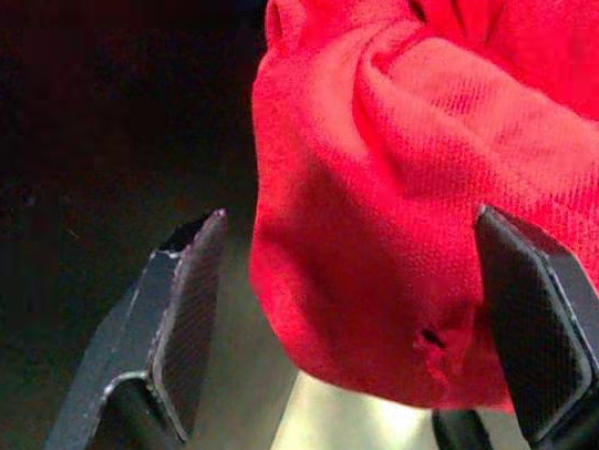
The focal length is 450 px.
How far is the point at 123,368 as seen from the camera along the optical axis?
6.7 centimetres

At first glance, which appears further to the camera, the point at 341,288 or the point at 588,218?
the point at 341,288

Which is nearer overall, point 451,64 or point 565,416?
point 565,416

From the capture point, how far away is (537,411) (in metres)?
0.077

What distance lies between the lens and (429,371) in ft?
0.406

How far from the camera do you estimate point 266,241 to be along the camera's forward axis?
0.162m

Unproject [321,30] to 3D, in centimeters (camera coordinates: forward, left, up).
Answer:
(14.5, -0.7, 6.3)

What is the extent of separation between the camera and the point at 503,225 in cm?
9.2

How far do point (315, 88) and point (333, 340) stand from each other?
0.082m

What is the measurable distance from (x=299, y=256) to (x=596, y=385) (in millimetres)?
101

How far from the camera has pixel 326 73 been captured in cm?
13.2

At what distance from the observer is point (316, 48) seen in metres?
0.142

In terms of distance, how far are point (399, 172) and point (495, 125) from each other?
3.0 cm

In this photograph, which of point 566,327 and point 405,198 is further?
point 405,198

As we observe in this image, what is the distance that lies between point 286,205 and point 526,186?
0.232 ft

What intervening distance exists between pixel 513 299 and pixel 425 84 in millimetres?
69

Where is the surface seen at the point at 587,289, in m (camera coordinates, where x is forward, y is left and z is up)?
(0.074, -0.048, -0.011)

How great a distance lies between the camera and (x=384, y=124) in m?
0.115

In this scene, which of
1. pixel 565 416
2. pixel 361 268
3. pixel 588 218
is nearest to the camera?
pixel 565 416

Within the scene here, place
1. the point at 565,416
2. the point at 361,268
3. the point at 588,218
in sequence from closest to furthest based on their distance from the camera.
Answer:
the point at 565,416
the point at 588,218
the point at 361,268

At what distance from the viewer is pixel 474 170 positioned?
10.6cm

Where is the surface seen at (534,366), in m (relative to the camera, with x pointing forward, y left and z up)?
(0.079, -0.042, -0.025)
